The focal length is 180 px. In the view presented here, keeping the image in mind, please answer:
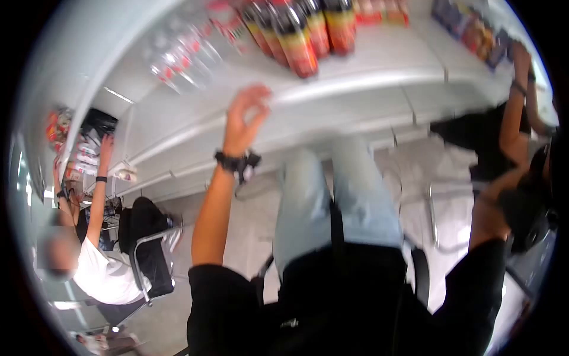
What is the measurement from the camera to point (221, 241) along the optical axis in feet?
1.201

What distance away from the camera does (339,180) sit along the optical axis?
549mm

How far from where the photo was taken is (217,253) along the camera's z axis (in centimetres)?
35.6

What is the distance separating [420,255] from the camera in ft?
1.171

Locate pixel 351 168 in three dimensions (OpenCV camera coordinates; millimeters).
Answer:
(188, -11, 512)

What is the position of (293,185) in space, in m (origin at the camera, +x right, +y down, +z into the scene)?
(0.019, 0.039, 0.568)

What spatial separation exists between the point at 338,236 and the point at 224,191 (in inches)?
11.50

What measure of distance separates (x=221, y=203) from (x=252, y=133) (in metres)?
0.153

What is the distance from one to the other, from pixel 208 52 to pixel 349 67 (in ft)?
1.315

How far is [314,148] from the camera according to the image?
591 millimetres

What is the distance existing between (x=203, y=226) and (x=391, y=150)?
39.84 inches

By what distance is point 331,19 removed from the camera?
258 mm

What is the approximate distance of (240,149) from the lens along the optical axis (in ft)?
1.096

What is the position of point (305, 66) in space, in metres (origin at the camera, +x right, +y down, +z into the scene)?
(0.035, -0.210, 0.314)

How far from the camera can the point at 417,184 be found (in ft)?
3.072

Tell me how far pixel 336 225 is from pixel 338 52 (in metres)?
0.432

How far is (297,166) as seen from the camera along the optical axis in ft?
1.934
